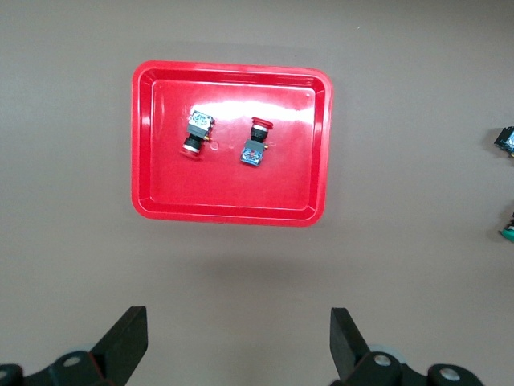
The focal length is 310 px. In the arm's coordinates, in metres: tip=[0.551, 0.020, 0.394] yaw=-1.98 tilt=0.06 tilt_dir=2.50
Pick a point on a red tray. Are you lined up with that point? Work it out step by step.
Red tray: pixel (161, 177)
Where the gripper would land: (257, 197)
Gap right in the image: about -0.170 m
Gap up in the image: about 0.041 m
Image right, in the arm's axes = (cos(yaw), sin(yaw)) = (cos(-1.98), sin(-1.98)) = (-0.398, -0.917)
Image up, in the arm's axes = (-sin(yaw), cos(yaw)) = (0.917, -0.398)
Move = gap right * image right + gap up * image up = -0.170 * (-0.398, -0.917) + 0.041 * (0.917, -0.398) = (0.105, 0.140) m
New position = tip + move = (0.551, 0.020) + (0.105, 0.140) = (0.656, 0.160) m
Distance to move = sqrt(0.105^2 + 0.140^2) = 0.175 m
Lined up (within 0.02 m)? 0.175 >= 0.02, so no
